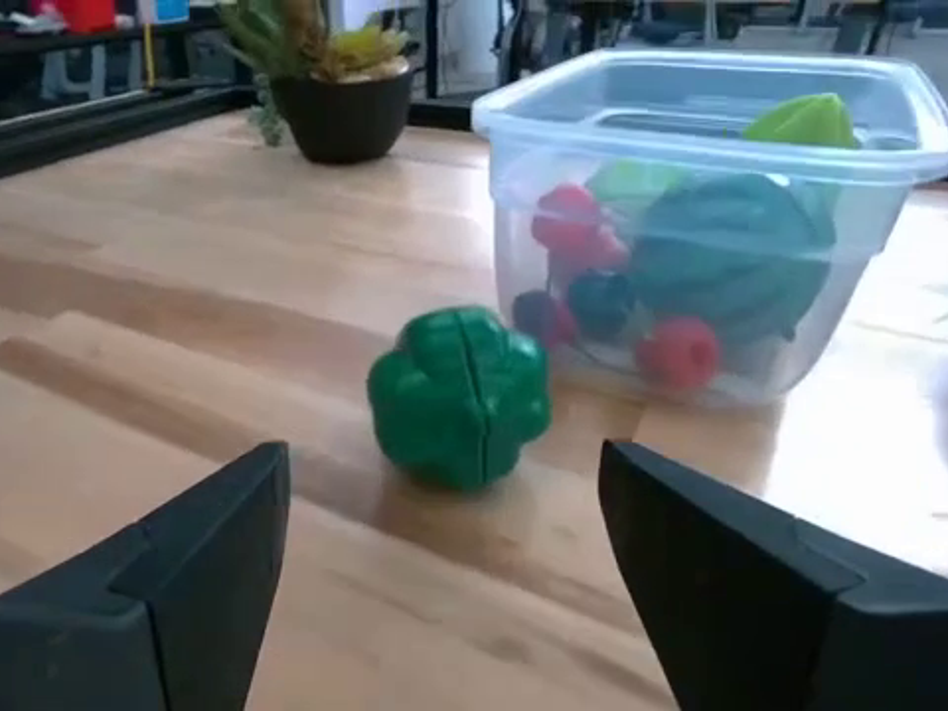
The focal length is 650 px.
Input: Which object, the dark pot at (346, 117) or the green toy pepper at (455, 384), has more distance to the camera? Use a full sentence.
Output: From the camera's viewpoint, the farther of the dark pot at (346, 117) and the green toy pepper at (455, 384) is the dark pot.
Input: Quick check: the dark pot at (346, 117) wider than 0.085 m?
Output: no
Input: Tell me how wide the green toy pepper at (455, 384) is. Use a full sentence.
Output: A gripper closing on the green toy pepper at (455, 384) needs an opening of about 4.0 cm.
